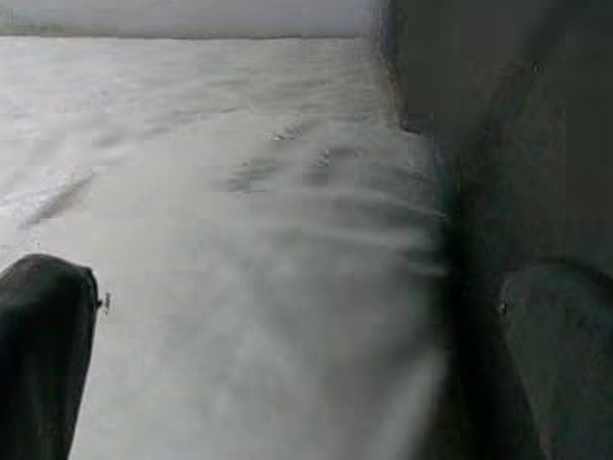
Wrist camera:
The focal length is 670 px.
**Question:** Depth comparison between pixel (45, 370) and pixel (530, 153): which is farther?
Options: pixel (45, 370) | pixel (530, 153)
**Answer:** pixel (530, 153)

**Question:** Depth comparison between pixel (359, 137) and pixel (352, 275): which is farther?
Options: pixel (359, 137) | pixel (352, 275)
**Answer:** pixel (359, 137)

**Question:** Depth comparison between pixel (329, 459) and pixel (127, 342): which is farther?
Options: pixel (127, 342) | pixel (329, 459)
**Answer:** pixel (127, 342)

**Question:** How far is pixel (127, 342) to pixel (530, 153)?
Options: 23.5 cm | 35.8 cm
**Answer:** 23.5 cm

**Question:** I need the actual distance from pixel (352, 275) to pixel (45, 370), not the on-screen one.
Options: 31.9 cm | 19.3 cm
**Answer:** 31.9 cm

